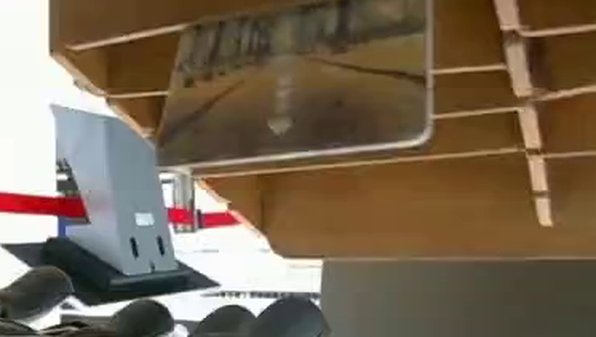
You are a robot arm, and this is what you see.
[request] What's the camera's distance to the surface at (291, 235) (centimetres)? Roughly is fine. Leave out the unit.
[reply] 27
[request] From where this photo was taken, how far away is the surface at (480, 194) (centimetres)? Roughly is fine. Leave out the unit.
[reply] 25
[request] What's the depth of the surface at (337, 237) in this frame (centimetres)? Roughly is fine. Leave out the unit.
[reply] 26
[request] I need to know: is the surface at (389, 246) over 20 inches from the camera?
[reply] Nope
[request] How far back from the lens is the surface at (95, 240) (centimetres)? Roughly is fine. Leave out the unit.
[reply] 145
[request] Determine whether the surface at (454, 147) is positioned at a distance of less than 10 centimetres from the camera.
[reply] Nope
